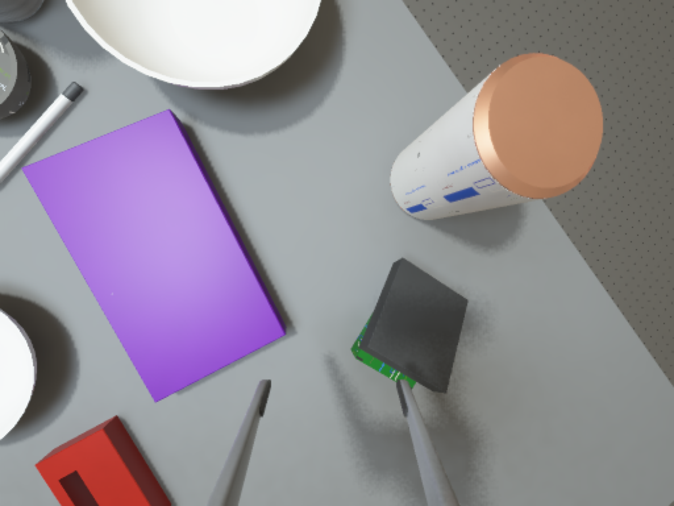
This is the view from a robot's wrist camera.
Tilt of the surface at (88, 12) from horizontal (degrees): 67 deg
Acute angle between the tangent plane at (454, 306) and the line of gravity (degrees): 65 deg
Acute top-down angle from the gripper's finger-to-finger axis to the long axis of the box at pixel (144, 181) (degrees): 64 deg
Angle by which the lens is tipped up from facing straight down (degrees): 8 deg
